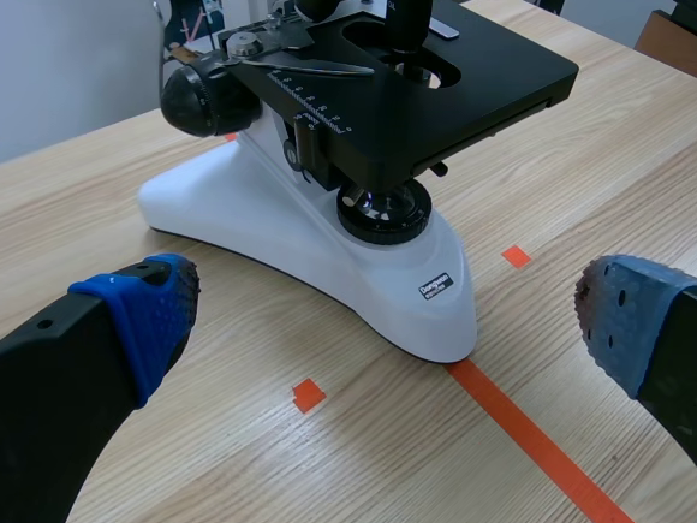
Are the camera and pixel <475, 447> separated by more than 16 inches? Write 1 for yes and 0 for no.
0
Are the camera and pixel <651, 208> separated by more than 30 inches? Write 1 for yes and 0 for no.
0
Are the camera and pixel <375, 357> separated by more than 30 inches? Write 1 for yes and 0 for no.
0
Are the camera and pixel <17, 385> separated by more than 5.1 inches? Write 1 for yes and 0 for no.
0
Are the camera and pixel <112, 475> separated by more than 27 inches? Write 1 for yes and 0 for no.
0
